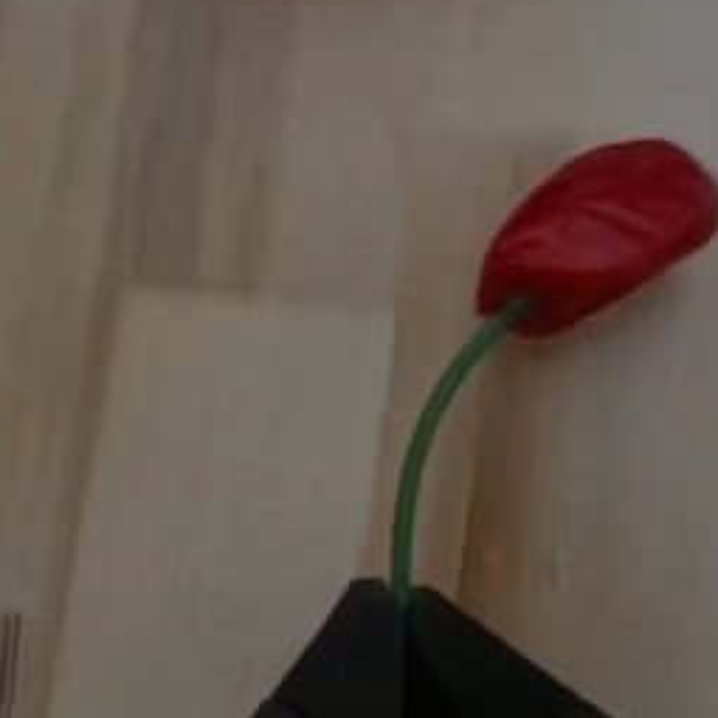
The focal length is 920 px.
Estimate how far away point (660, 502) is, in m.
0.119
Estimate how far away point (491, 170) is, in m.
0.126
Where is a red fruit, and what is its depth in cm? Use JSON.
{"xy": [620, 215], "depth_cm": 11.2}
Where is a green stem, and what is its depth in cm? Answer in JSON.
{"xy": [508, 316], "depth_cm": 12.0}
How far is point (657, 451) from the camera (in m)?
0.119
